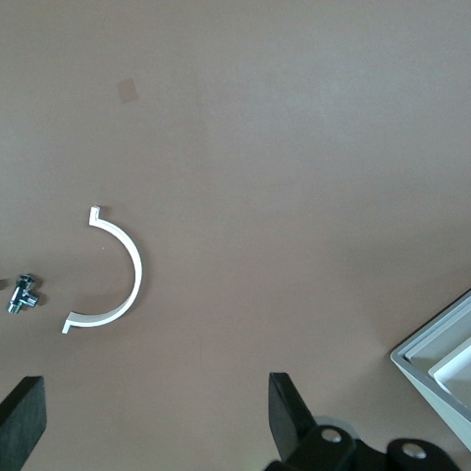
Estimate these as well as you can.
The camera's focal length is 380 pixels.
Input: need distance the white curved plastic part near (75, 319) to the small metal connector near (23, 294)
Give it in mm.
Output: 83mm
